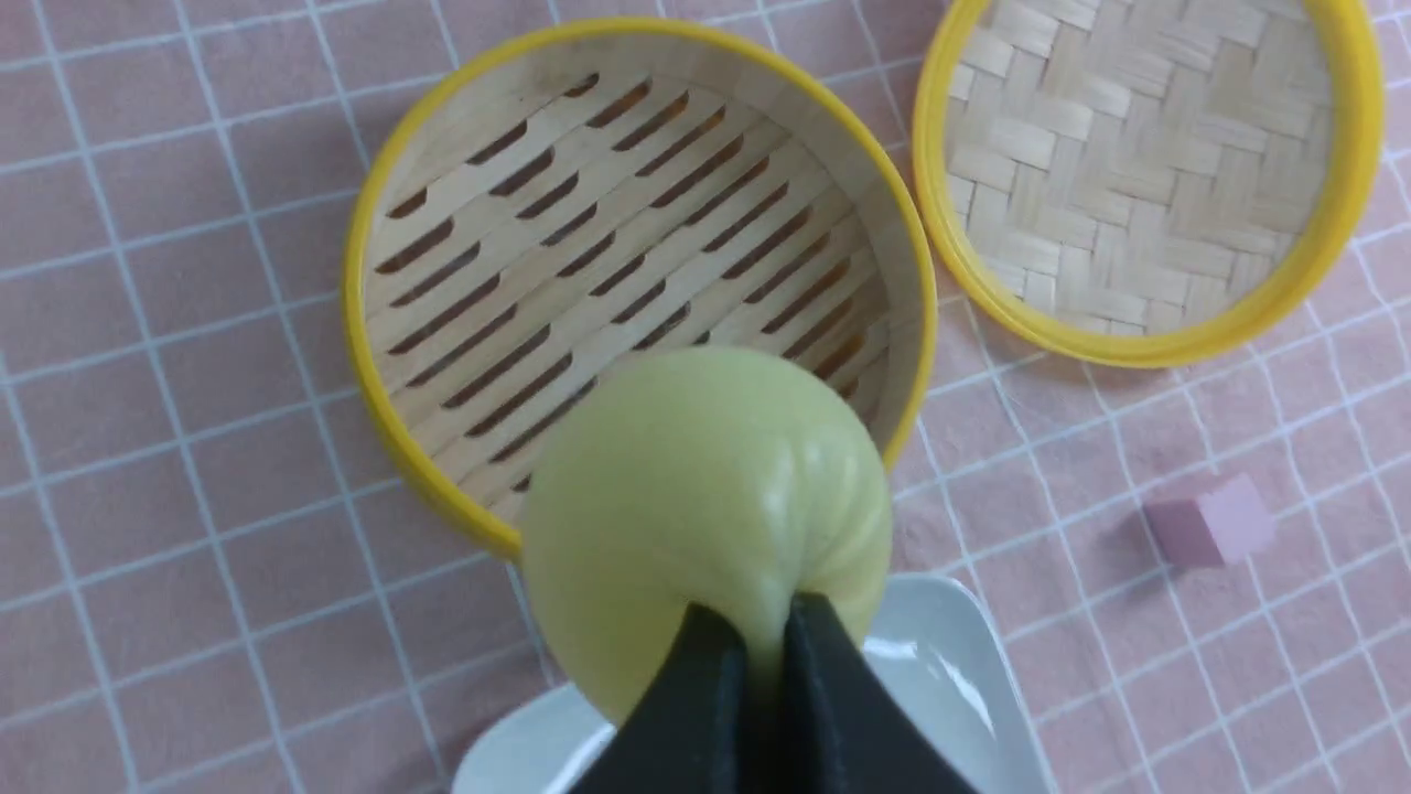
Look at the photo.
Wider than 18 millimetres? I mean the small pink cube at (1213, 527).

yes

